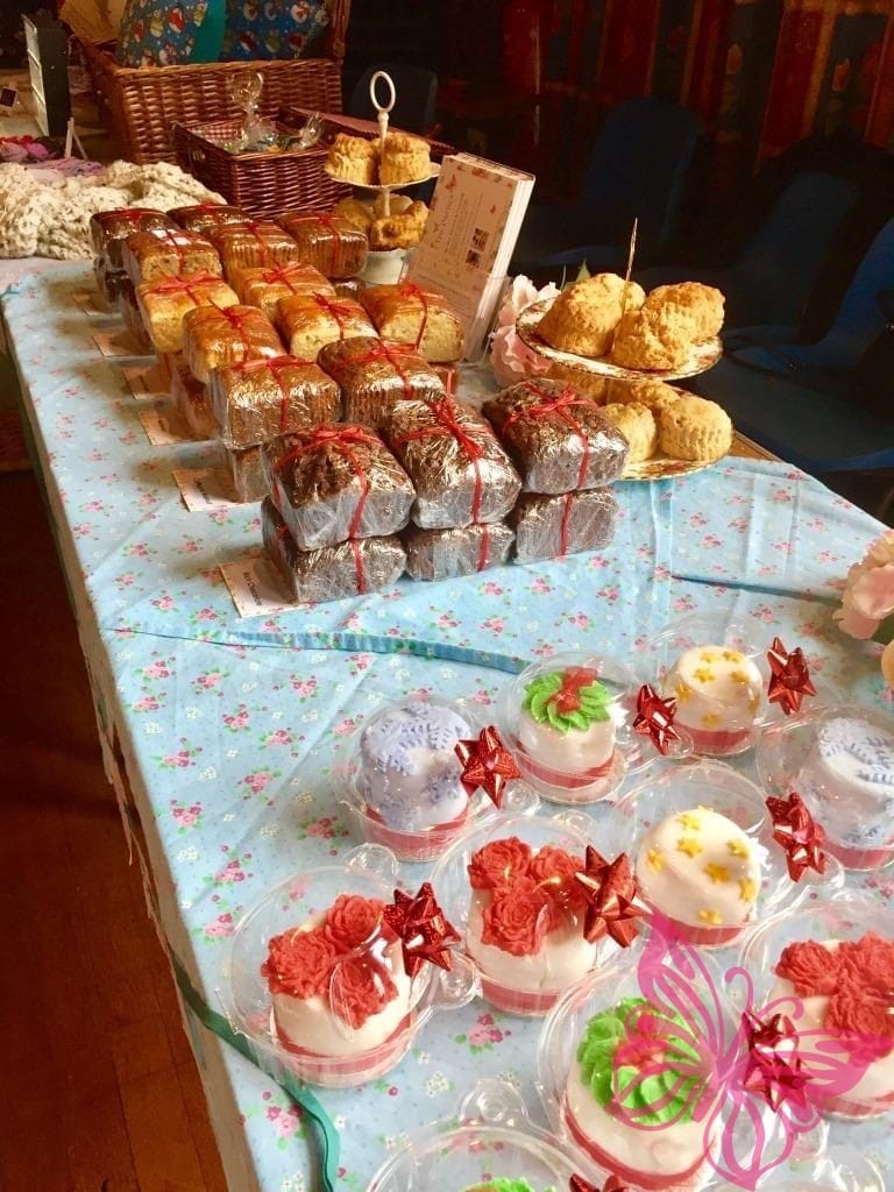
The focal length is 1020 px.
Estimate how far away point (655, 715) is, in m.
0.976
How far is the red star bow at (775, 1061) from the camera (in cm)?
64.0
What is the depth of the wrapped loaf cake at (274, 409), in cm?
136.7
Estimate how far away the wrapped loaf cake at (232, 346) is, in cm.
146.6
